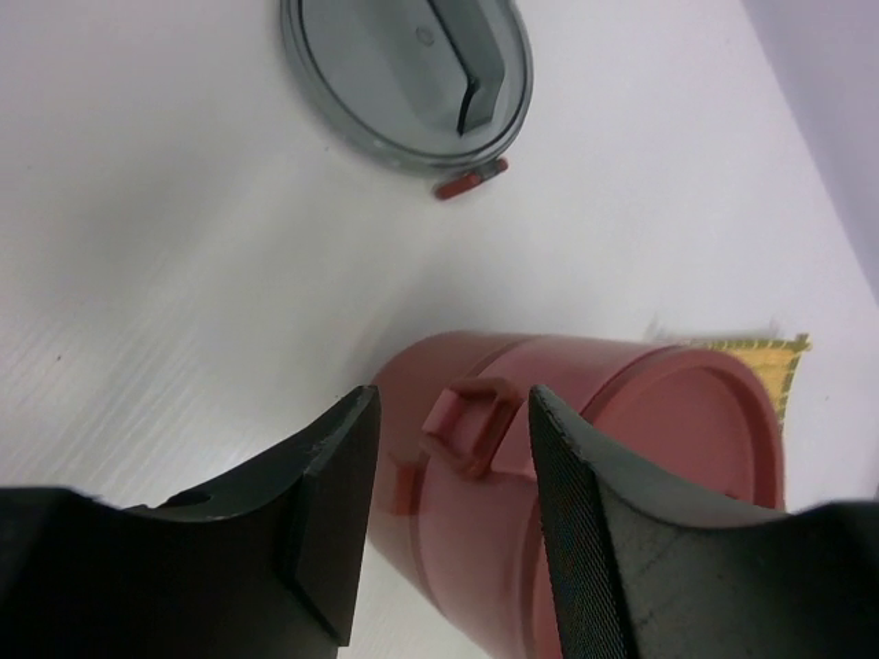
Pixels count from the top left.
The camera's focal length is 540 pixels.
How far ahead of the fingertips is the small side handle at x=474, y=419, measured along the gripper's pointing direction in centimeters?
~1.9 centimeters.
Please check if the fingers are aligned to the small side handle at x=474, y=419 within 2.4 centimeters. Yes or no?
No.
